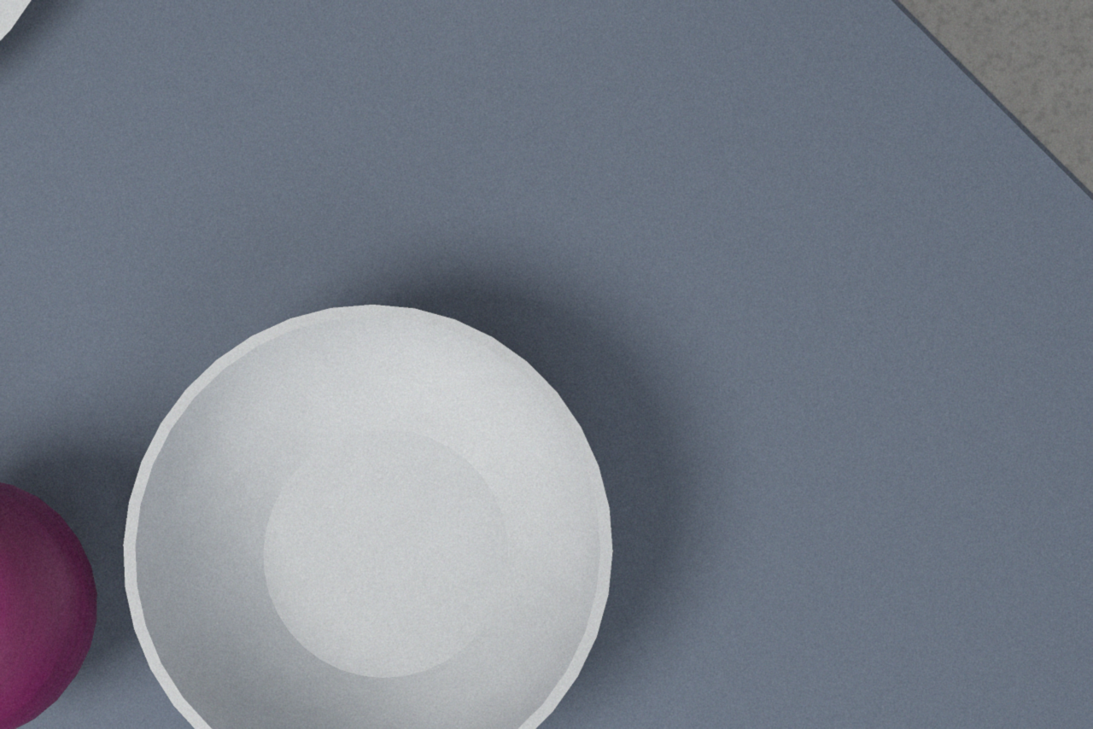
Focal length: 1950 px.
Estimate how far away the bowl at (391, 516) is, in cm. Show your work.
True span ≈ 12.1 cm
Edge pixels: (127, 516), (609, 516)
Span in pixels = 609 - 127 = 482 px
Depth = focal length * true span / span in pixels = 1950 * 12.1 / 482 = 49.0 cm
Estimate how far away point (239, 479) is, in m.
0.517
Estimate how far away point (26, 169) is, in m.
0.544
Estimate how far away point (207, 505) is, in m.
0.513
